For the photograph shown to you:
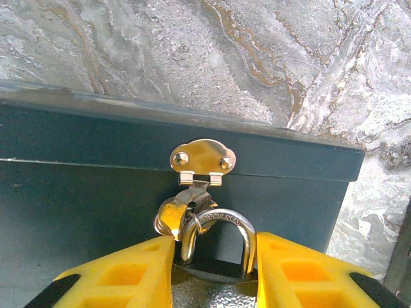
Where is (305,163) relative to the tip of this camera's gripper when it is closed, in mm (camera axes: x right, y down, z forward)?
(38, -31, 8)

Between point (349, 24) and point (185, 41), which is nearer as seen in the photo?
point (185, 41)

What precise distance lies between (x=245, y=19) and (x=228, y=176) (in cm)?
17.0

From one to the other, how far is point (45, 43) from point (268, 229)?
0.179 metres

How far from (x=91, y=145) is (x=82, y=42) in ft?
0.446

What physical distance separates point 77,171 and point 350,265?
0.272ft

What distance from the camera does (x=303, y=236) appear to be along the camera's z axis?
11.9 cm

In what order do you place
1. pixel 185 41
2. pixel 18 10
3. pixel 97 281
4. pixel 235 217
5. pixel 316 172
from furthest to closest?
pixel 185 41, pixel 18 10, pixel 316 172, pixel 235 217, pixel 97 281

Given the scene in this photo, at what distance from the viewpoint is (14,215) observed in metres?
0.077

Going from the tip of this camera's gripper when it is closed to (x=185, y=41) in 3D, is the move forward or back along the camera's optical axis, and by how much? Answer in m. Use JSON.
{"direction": "forward", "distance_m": 0.104}

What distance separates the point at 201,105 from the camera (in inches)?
8.44

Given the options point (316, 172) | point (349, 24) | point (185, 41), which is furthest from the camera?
point (349, 24)

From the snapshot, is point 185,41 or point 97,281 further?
point 185,41

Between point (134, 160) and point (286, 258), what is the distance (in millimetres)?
53

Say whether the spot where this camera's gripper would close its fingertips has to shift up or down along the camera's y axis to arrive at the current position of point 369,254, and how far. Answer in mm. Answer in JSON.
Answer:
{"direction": "down", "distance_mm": 111}

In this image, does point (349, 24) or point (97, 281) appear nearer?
point (97, 281)

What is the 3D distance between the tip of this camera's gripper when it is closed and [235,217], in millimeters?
20

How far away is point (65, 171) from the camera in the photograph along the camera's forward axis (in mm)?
77

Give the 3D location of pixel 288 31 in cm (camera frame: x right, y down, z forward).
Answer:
(7.3, -11.2, 22.7)

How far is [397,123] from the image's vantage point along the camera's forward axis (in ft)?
1.030

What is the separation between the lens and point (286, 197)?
10.7 centimetres

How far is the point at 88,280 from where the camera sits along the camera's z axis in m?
0.061

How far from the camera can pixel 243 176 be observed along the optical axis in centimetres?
9.5

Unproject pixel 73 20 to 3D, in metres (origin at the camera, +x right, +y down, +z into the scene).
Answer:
(-0.090, -0.090, 0.167)

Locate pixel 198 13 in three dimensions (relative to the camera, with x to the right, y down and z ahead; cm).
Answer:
(-0.8, -11.0, 19.5)

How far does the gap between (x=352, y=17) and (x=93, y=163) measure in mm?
286

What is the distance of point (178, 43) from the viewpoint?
19.5 cm
